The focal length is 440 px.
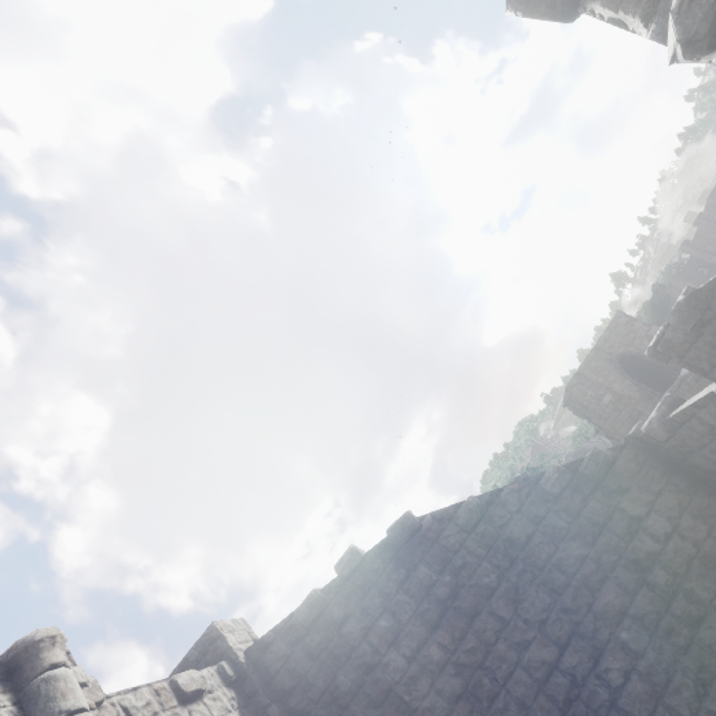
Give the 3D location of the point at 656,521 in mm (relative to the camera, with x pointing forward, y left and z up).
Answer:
(8264, -5745, -3132)

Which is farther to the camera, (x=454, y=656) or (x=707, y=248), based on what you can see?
(x=707, y=248)

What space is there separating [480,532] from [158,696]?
20.4ft

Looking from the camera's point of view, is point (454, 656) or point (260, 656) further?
point (260, 656)

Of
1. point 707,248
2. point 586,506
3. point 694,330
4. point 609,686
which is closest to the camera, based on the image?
point 694,330

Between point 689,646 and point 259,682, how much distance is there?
25.7 feet

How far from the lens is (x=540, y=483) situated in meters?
9.13

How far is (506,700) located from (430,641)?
152 centimetres

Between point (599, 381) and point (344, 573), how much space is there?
22438 mm

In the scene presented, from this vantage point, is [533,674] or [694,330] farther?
[533,674]

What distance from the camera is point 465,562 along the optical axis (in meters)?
8.87

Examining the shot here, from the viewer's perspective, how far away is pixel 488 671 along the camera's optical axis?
26.1 feet

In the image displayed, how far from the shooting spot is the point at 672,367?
81.6 ft

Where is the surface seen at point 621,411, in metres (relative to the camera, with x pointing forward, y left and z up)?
(24.85, -15.33, -3.08)

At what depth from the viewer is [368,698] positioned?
834cm

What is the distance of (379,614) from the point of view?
892cm

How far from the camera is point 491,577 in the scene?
8.62m

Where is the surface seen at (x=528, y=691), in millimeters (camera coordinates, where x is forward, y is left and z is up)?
(7660, -2987, -5798)

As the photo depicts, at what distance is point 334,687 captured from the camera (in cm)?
860

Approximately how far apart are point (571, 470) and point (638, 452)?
1.40 metres

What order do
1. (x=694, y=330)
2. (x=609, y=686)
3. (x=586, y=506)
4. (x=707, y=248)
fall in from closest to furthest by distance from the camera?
(x=694, y=330)
(x=609, y=686)
(x=586, y=506)
(x=707, y=248)

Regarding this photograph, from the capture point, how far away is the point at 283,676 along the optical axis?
353 inches

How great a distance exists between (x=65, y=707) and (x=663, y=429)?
9663mm
